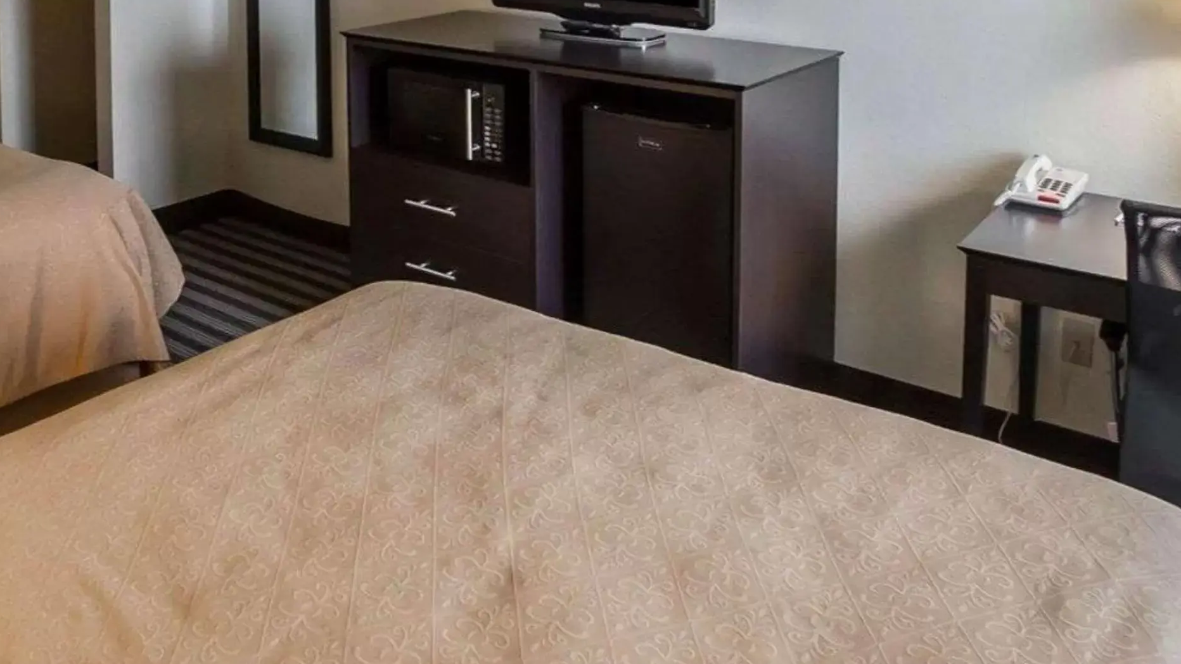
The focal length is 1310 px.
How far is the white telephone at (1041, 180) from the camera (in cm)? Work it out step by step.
Edge pixels: (995, 204), (1088, 176)
Actual size parallel to the image plane ~ 22.8 cm
Apparent size = sqrt((1088 - 995)**2 + (204 - 176)**2) = 97 px
Distance from the camera = focal length * actual size / apparent size = 1310 * 22.8 / 97 = 307.9 cm
